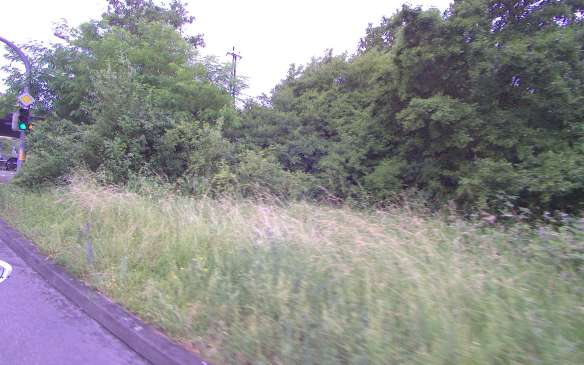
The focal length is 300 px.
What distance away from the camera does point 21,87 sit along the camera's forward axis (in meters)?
13.0

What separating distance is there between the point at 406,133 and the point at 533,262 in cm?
715

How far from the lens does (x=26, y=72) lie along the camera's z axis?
14.0 m

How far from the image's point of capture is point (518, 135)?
24.5 ft

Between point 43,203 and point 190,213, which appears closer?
point 190,213

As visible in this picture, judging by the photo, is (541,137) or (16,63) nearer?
(541,137)

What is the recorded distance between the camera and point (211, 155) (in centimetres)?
864

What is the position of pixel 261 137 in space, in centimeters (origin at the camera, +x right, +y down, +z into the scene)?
(-123, -198, 1154)

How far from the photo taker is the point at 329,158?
943 cm

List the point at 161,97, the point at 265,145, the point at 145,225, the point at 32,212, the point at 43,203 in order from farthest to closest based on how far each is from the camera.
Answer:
the point at 265,145
the point at 161,97
the point at 43,203
the point at 32,212
the point at 145,225

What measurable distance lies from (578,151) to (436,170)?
3.06 metres

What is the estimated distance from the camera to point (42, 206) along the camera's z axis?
22.2ft

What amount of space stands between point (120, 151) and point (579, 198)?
11980 mm

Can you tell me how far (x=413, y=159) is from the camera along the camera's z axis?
1008 cm

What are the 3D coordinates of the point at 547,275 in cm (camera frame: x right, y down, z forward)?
(356, 114, 420)

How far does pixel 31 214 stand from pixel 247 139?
6.27m

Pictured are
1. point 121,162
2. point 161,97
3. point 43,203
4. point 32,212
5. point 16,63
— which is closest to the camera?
point 32,212

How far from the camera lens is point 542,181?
6.46 m

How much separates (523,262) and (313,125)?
337 inches

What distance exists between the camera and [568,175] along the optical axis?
20.9ft

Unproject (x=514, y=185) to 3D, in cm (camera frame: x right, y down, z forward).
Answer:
(482, -10, 656)

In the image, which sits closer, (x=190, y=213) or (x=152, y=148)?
(x=190, y=213)

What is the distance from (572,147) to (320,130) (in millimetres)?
7377
